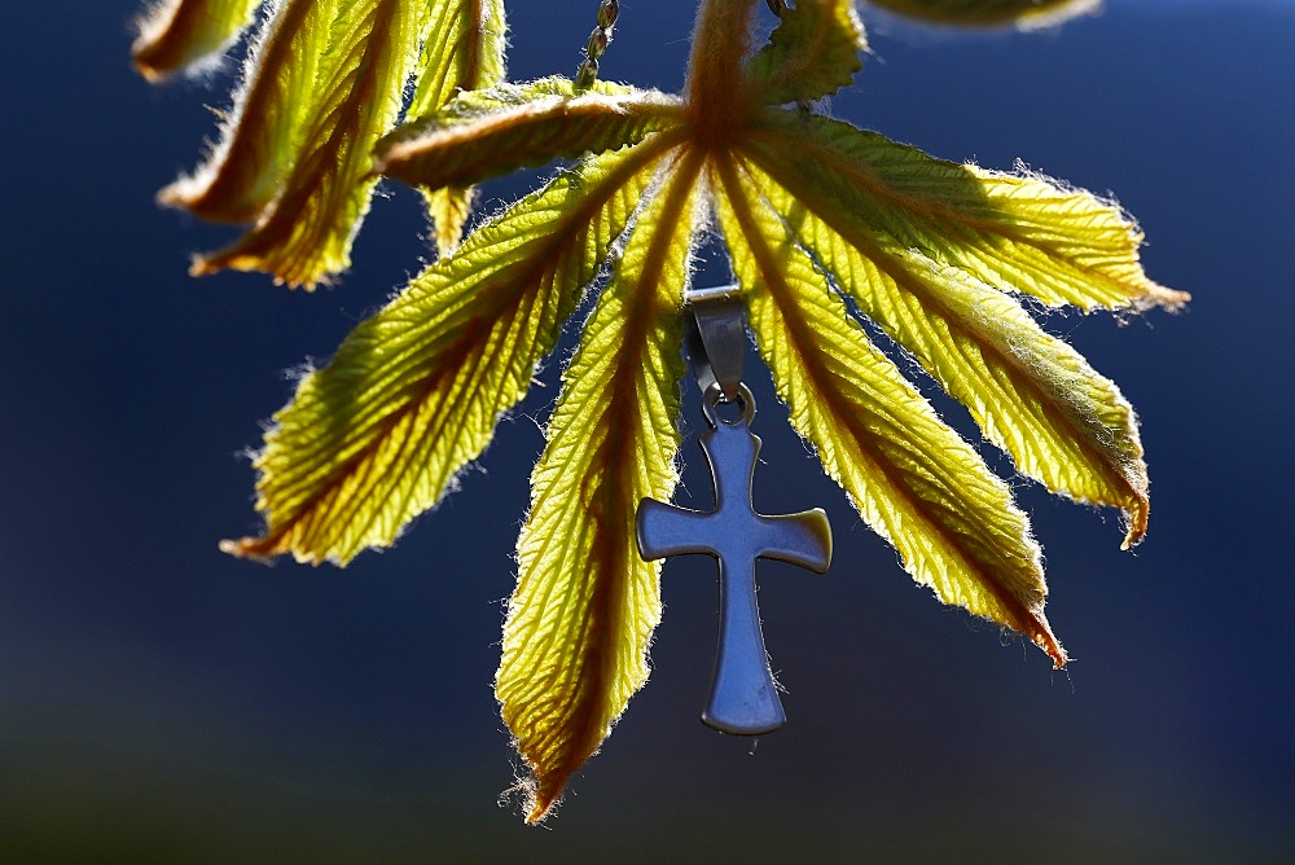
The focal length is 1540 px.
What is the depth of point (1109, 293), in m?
0.11
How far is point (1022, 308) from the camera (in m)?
0.11
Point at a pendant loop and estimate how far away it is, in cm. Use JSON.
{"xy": [716, 338], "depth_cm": 12.4}
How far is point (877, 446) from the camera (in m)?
0.12
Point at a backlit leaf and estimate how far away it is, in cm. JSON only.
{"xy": [595, 510], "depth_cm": 11.5}
